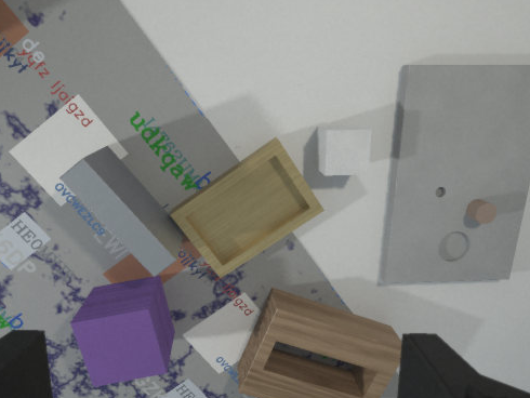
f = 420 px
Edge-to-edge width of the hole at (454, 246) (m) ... 0.025
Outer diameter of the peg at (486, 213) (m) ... 0.016
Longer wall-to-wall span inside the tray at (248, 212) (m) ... 0.078
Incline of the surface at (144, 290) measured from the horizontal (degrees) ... 90
